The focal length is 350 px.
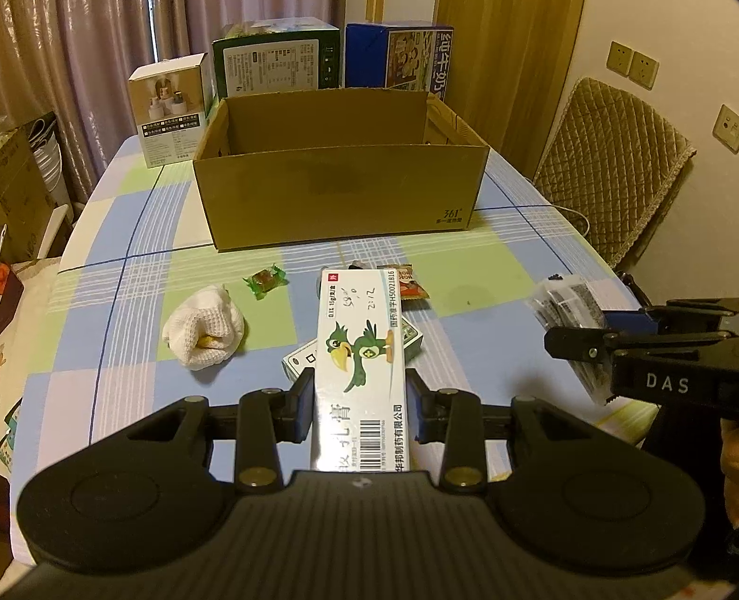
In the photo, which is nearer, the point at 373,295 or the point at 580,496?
the point at 580,496

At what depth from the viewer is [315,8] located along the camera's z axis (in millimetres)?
1110

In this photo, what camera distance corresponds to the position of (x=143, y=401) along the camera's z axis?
0.274 metres

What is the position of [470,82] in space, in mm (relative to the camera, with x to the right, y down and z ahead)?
(272, -578, 784)

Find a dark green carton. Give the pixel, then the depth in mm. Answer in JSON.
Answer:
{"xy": [276, 62], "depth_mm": 449}

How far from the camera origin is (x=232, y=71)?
43.9 centimetres

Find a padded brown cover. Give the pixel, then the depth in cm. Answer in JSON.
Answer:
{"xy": [612, 175], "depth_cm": 74.5}

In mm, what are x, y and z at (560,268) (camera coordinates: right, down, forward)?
(266, -43, 439)

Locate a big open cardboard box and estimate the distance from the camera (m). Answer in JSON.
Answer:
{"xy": [340, 189], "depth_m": 0.381}

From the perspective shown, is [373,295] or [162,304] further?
[162,304]

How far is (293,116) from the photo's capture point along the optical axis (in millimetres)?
492

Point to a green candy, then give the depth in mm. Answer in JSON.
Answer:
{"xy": [265, 281], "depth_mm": 371}

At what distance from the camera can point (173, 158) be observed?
54.2 centimetres

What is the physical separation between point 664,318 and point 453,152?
289mm

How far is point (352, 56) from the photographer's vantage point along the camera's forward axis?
1.743 ft

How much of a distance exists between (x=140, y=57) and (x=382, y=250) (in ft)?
4.796

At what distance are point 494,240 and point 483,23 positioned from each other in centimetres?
65.6

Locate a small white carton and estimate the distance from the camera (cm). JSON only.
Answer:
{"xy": [170, 116], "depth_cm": 47.9}

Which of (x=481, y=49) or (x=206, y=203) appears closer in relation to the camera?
(x=206, y=203)

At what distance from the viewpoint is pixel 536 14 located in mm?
647

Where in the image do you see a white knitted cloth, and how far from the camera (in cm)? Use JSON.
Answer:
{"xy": [206, 333], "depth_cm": 29.2}

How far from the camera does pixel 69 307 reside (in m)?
0.331

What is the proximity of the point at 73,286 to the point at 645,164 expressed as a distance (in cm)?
118.1
